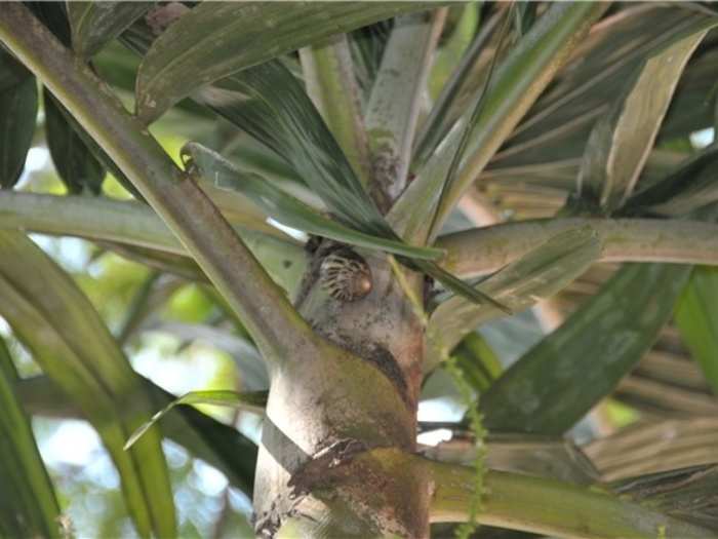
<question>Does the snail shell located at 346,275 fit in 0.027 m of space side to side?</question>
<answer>no</answer>
